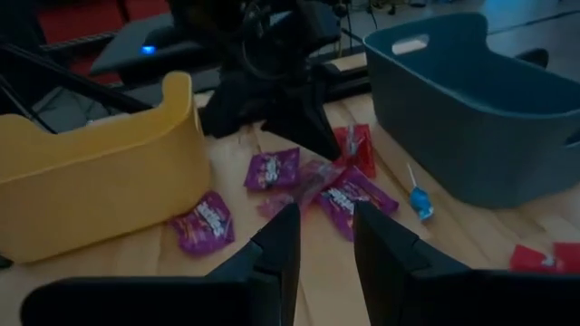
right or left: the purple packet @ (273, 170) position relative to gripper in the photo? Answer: Left
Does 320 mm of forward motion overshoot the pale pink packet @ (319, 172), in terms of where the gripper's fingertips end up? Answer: Yes
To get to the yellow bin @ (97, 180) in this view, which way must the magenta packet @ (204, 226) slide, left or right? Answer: Left
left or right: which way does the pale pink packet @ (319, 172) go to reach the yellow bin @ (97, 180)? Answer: Left
